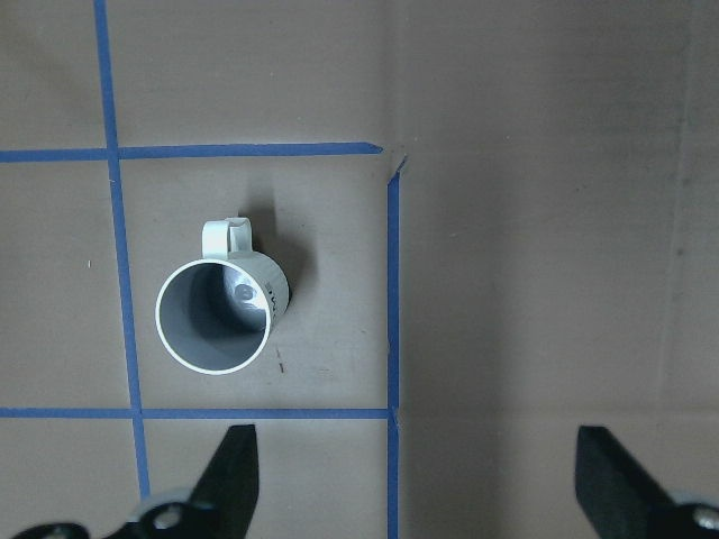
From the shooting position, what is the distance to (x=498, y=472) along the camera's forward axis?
1.588ft

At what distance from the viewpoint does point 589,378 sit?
46.4cm

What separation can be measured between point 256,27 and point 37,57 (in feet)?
0.602

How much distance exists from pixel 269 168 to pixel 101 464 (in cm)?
32.2

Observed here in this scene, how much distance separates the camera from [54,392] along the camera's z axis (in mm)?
484

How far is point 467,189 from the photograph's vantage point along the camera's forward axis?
43.9cm

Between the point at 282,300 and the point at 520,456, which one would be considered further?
the point at 520,456

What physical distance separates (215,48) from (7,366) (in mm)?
344

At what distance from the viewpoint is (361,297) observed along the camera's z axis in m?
0.459

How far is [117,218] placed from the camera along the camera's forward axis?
1.486 ft

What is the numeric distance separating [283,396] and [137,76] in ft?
0.985

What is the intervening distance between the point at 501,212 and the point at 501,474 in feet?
0.791

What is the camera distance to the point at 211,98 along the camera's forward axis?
432 millimetres

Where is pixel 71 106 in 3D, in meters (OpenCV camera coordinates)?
(-0.248, -0.135, 0.436)

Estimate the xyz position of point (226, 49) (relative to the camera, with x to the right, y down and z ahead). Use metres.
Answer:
(-0.115, -0.177, 0.424)

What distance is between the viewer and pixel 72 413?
1.599ft

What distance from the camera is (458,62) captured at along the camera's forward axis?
0.421 meters

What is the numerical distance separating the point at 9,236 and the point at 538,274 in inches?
18.14

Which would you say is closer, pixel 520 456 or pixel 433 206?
pixel 433 206

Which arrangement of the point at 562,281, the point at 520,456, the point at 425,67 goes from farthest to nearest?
the point at 520,456
the point at 562,281
the point at 425,67

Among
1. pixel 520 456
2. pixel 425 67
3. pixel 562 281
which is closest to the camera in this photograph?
pixel 425 67

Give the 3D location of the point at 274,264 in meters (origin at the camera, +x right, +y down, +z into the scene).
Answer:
(-0.080, -0.004, 0.446)
